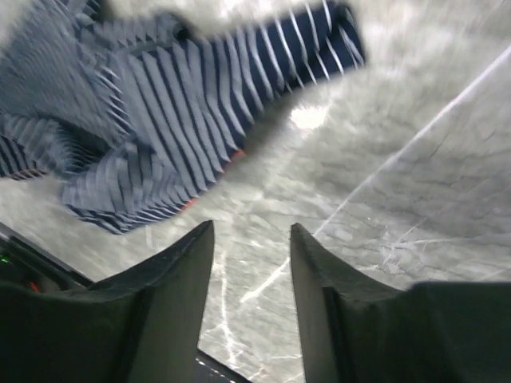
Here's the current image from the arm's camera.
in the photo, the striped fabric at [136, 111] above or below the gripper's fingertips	above
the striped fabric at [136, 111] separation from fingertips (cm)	9
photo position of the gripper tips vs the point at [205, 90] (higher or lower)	lower
